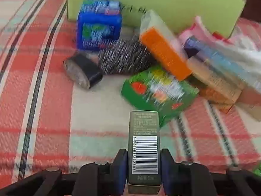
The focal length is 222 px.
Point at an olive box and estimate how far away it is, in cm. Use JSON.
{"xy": [144, 151], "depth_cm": 14.1}
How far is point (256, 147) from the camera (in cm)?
23.6
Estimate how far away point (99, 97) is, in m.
0.23
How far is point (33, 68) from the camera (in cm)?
24.0
